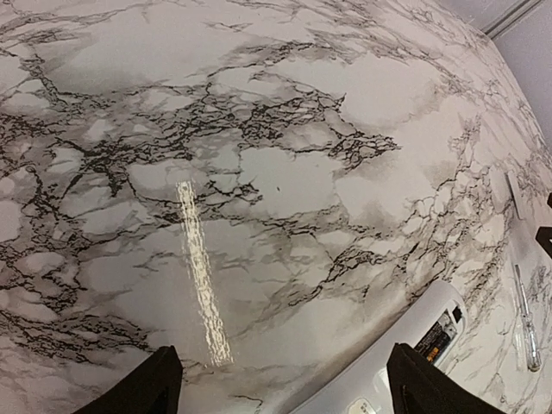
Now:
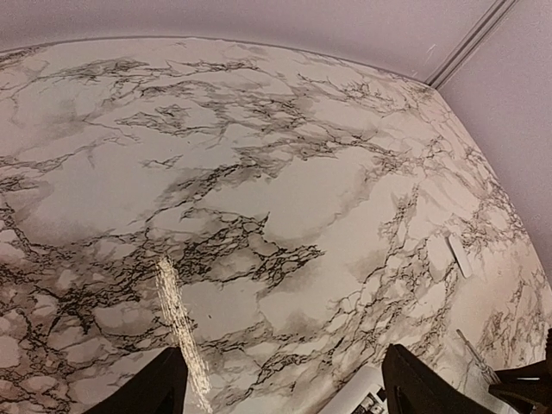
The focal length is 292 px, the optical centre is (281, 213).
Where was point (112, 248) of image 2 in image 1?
[163, 99]
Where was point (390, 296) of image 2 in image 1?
[459, 211]
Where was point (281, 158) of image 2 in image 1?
[355, 49]
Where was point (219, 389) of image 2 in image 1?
[282, 283]
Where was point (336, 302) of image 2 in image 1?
[412, 202]
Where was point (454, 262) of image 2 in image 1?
[511, 199]
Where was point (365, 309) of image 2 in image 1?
[438, 218]
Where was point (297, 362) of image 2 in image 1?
[372, 262]
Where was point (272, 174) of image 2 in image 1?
[347, 60]
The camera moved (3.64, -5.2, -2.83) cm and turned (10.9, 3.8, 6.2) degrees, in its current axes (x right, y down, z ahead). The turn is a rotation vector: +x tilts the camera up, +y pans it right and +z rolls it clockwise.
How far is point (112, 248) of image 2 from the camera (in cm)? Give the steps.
Match in image 1: (163, 99)
Lens distortion: too large to triangulate
Depth ~ 17.8 cm
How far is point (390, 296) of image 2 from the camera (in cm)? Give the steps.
Match in image 1: (459, 211)
Lens distortion: too large to triangulate
Depth ~ 25.1 cm
